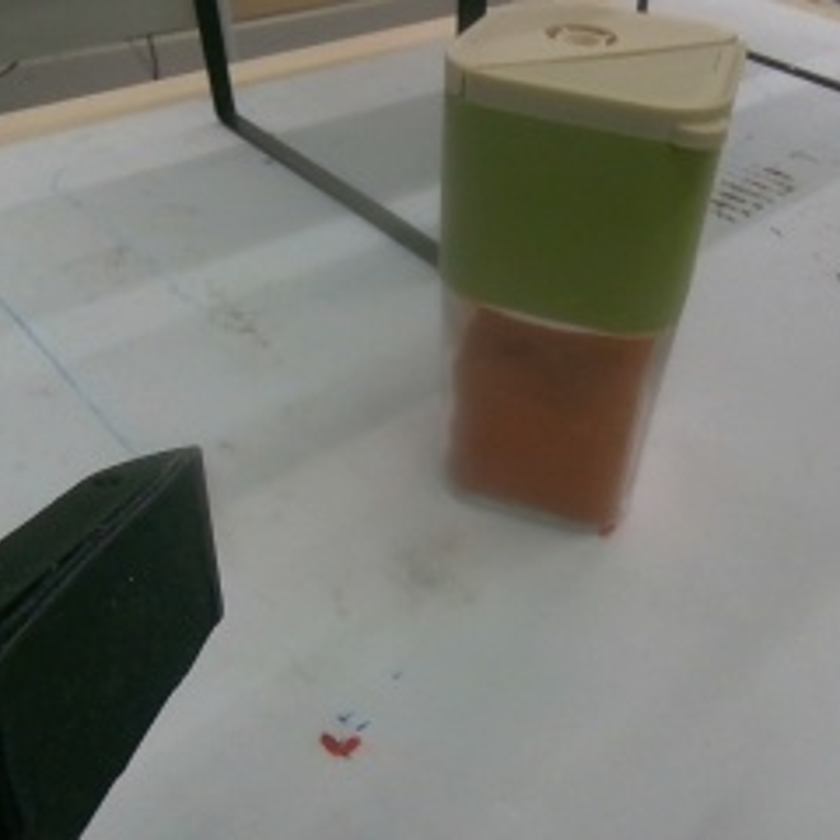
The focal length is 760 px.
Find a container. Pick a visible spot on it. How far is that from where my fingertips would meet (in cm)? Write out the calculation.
Where the fingertips would meet: pixel (565, 470), depth: about 11.4 cm
Container: pixel (572, 264), depth: about 16.7 cm
Forward = object depth - fingertip depth = 16.7 - 11.4 = 5.3 cm
Right of the fingertips: about 0.6 cm
Down from the fingertips: about -4.2 cm
Total distance = sqrt(forward^2 + right^2 + down^2) = sqrt(5.3^2 + 0.6^2 + (-4.2)^2) = 6.8 cm
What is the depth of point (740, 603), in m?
0.213
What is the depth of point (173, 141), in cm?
39.6
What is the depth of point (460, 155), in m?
0.160
